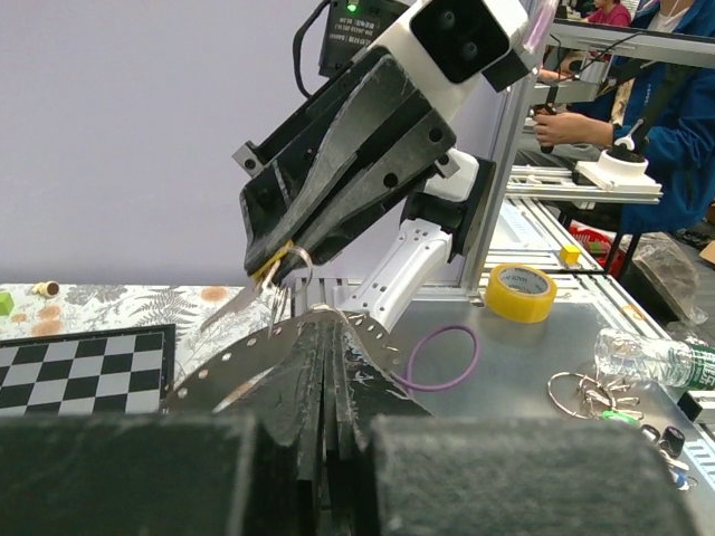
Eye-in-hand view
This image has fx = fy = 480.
Up or down in the image: which way must the yellow tag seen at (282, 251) move to reach the chessboard seen at (101, 371)?
Answer:
down
The chessboard seen at (101, 371) is fixed in place. Closer to the camera or farther from it: which way does the yellow tag have to go to reach it?
Answer:
farther
Moving the bottle toward the chessboard seen at (101, 371): is that a move to the left or to the right in this view?
Answer:
left
Toward the chessboard seen at (101, 371), does the tape roll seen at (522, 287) need to move up or down in the image?
Answer:
down
